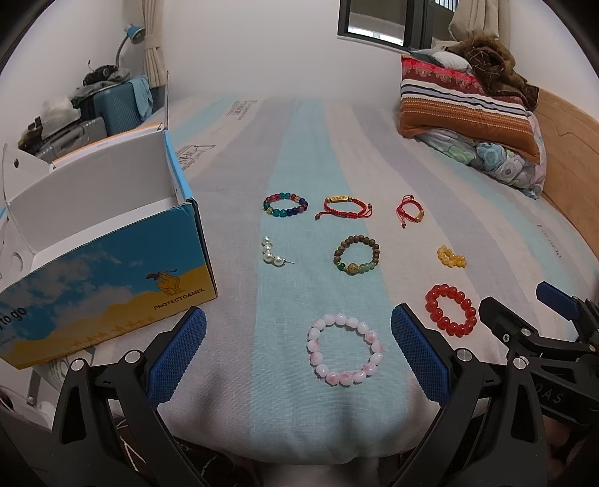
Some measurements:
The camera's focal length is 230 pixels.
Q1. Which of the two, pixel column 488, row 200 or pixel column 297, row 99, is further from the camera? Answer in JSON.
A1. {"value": "pixel column 297, row 99"}

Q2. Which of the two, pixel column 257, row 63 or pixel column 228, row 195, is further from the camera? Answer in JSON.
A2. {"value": "pixel column 257, row 63"}

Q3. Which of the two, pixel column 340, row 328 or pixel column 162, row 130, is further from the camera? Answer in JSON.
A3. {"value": "pixel column 162, row 130"}

